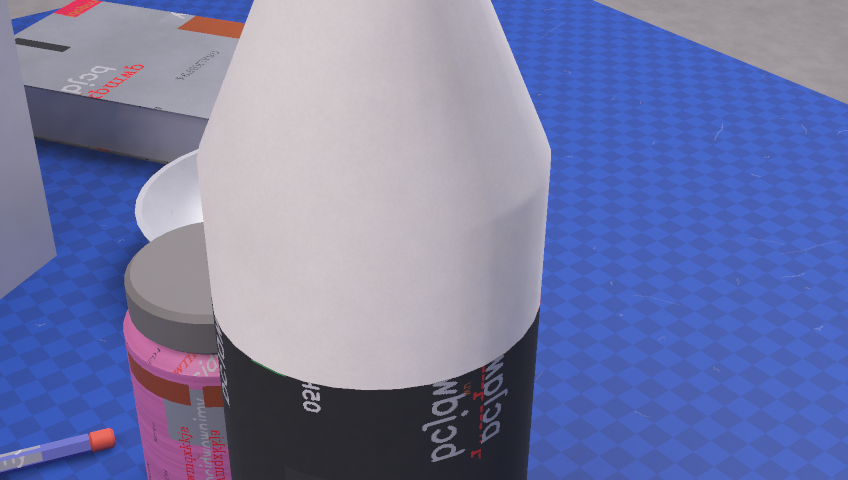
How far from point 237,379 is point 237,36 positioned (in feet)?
1.548

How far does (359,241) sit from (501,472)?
0.079 meters

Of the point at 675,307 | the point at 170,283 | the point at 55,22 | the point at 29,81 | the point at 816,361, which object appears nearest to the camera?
the point at 170,283

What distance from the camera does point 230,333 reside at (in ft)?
0.812

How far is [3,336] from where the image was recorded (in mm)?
495

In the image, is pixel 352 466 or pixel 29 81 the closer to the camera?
pixel 352 466

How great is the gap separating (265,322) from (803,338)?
331 millimetres

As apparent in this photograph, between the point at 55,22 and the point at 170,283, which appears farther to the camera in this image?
the point at 55,22

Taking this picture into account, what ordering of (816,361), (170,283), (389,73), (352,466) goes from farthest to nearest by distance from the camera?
(816,361) > (170,283) > (352,466) > (389,73)

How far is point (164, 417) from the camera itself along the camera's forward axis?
0.364 meters

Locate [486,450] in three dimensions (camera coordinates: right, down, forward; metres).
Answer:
(0.014, 0.047, 0.257)

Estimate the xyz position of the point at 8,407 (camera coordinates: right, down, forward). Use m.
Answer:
(-0.165, 0.067, 0.456)

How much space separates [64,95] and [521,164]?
1.504 feet

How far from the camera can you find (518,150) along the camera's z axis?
229 mm

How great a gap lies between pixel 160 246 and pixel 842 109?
470 millimetres

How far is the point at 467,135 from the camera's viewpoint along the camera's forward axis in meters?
0.219

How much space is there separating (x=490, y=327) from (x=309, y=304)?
3.9 centimetres

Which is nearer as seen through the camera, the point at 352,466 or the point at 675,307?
the point at 352,466

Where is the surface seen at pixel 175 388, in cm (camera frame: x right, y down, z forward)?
(-7.7, 4.6, 35.5)

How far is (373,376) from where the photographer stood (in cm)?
23.4

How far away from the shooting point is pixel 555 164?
630mm

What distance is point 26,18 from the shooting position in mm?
802

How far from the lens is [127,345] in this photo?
14.36 inches
